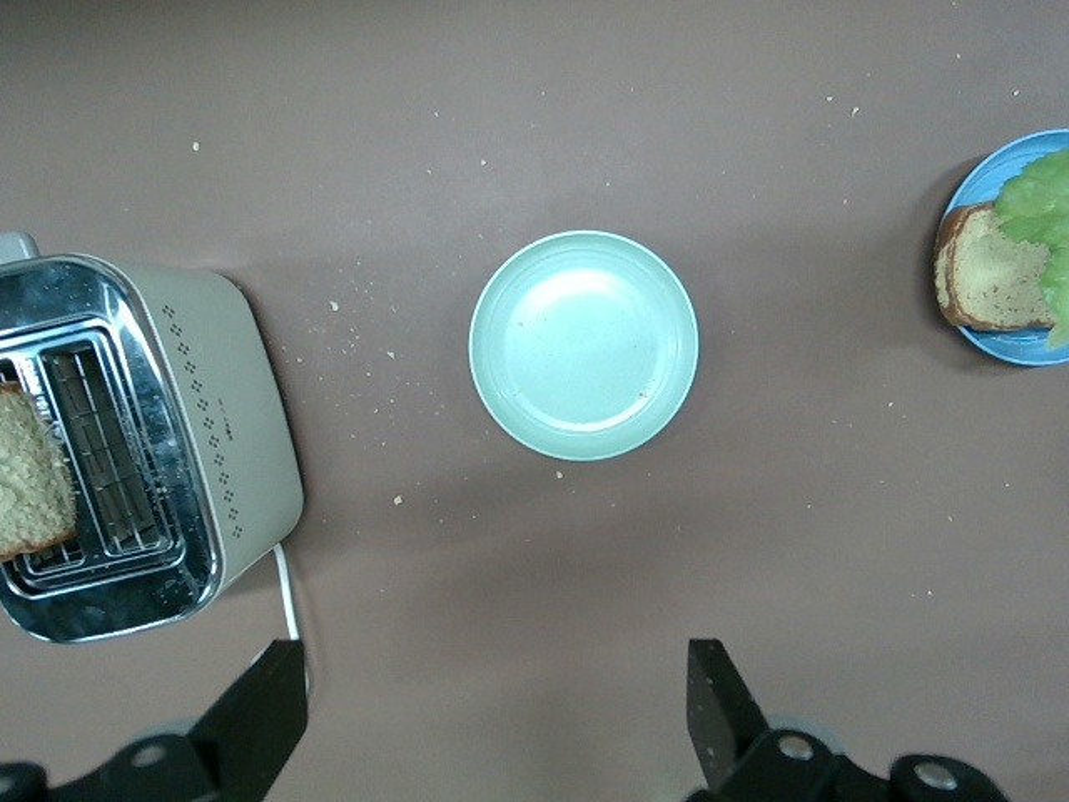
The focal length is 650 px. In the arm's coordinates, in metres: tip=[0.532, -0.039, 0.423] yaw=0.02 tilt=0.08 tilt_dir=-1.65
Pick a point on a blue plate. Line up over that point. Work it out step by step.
Blue plate: at (585, 326)
Where the gripper would land: (532, 397)
Offset right in the picture ~ 0.048 m
Offset up in the picture ~ 0.061 m
Picture right, in the arm's axes = (cos(yaw), sin(yaw)) = (cos(0.02), sin(0.02)) = (1.000, 0.020)
Picture up, in the arm's axes = (-sin(yaw), cos(yaw)) = (-0.020, 1.000)
Move = offset right * picture right + offset up * picture up = 0.048 * (1.000, 0.020) + 0.061 * (-0.020, 1.000) = (0.047, 0.062) m
Goal = tip + move = (0.532, -0.039) + (0.047, 0.062) = (0.579, 0.023) m
Length of the move = sqrt(0.047**2 + 0.062**2) = 0.078 m
Already lined up (within 0.02 m)? 0.078 >= 0.02, so no
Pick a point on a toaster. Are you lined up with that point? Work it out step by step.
Toaster: at (142, 366)
Where the gripper would land: (532, 397)
Offset right in the picture ~ -0.239 m
Offset up in the picture ~ 0.050 m
Picture right, in the arm's axes = (cos(yaw), sin(yaw)) = (cos(0.02), sin(0.02)) = (1.000, 0.020)
Picture up, in the arm's axes = (-sin(yaw), cos(yaw)) = (-0.020, 1.000)
Move = offset right * picture right + offset up * picture up = -0.239 * (1.000, 0.020) + 0.050 * (-0.020, 1.000) = (-0.240, 0.045) m
Goal = tip + move = (0.532, -0.039) + (-0.240, 0.045) = (0.292, 0.006) m
Length of the move = sqrt((-0.240)**2 + 0.045**2) = 0.244 m
Lined up (within 0.02 m)? 0.244 >= 0.02, so no
